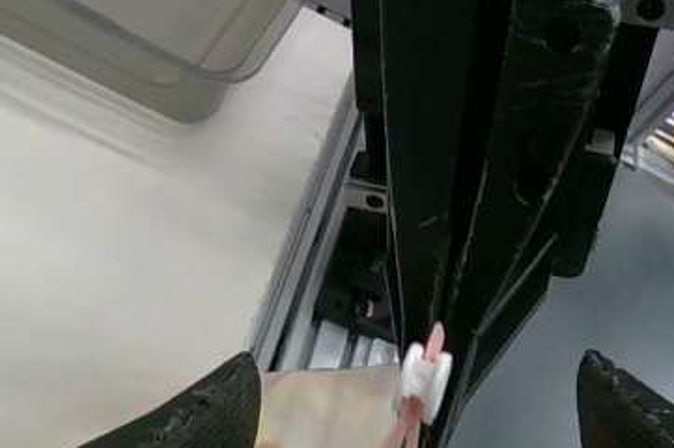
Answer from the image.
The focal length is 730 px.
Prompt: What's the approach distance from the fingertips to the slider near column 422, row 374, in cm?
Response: approximately 0.8 centimetres

